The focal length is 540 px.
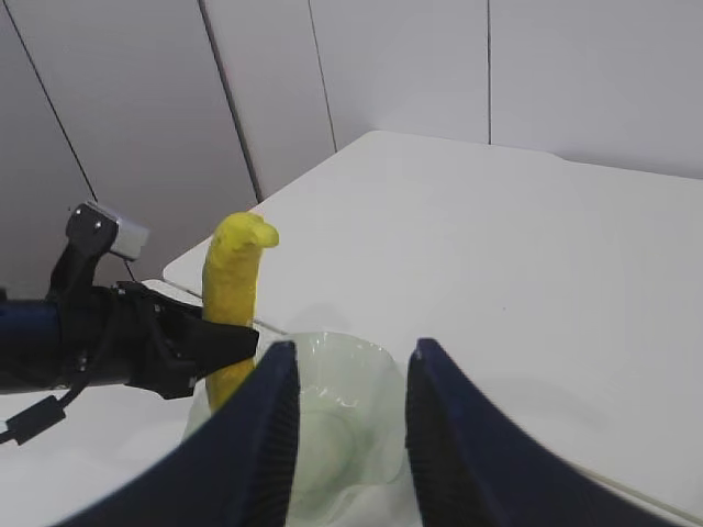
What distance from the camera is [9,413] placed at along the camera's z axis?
25.57 inches

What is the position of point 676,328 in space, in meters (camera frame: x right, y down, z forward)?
(0.351, 0.094, 0.592)

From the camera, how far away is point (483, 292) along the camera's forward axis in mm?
697

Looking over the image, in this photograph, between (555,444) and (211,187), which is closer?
(555,444)

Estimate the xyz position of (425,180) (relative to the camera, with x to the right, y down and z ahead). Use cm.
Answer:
(13.2, -11.4, 98.6)

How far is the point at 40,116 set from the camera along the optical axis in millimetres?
1243

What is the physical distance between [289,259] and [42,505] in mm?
436

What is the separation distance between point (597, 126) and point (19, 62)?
1.19 m

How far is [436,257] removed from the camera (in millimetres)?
780

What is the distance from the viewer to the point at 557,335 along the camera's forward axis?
614mm

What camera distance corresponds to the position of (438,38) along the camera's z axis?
40.01 inches

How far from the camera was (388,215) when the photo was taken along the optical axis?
902mm

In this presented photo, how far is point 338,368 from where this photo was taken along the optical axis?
1.903ft

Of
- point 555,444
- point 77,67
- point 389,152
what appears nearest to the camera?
point 555,444

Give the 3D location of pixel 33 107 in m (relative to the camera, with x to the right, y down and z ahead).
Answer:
(-0.723, -0.307, 1.228)

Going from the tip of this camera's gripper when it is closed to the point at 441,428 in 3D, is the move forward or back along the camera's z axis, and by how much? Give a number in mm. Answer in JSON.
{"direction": "back", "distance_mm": 34}

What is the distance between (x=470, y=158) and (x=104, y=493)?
2.612ft

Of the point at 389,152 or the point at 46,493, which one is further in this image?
the point at 389,152

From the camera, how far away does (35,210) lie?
1.26 metres

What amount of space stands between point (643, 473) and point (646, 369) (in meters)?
0.12

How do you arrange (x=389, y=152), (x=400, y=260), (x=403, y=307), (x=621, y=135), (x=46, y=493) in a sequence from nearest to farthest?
(x=46, y=493)
(x=403, y=307)
(x=400, y=260)
(x=621, y=135)
(x=389, y=152)

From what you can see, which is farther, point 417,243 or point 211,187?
point 211,187

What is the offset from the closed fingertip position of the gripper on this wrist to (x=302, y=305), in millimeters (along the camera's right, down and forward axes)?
(-68, 61, 614)

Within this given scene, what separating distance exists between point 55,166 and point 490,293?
3.584 ft

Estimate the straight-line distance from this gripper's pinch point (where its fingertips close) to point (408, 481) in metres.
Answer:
0.42

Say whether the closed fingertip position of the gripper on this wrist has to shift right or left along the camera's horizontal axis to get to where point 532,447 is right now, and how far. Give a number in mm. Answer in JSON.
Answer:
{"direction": "right", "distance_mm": 27}

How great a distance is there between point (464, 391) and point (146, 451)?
0.56 meters
